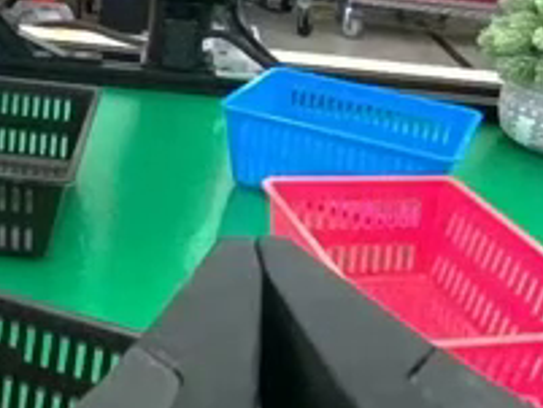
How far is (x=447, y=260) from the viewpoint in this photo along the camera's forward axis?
47.6cm

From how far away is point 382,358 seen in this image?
76 millimetres

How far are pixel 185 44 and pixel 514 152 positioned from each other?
27.3 cm

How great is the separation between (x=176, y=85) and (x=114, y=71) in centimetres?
5.3

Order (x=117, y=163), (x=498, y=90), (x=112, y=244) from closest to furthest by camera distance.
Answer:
(x=112, y=244) < (x=117, y=163) < (x=498, y=90)

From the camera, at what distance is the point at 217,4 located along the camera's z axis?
717 millimetres

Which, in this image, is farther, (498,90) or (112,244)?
(498,90)

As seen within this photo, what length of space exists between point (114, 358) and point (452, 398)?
0.834 feet

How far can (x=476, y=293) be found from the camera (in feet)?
1.479

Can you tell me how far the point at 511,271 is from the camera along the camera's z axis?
43.0 cm

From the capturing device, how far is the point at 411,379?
0.237 ft

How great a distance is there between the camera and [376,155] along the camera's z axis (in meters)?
0.526

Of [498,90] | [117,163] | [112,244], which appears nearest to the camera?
[112,244]

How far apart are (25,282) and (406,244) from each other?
0.658 feet

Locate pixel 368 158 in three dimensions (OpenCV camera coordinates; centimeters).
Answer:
(5.5, -2.8, 52.8)

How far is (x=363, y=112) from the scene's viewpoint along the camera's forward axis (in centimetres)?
61.9

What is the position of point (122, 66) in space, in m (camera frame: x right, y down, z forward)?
(-0.126, -0.116, 0.721)

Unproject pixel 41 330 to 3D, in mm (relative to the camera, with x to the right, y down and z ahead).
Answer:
(-84, 46, 317)

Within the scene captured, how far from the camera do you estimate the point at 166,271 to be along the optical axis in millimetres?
459

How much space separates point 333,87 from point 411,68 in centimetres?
23.1

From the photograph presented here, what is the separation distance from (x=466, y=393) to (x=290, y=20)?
433.4 cm

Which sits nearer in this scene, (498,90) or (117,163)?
(117,163)
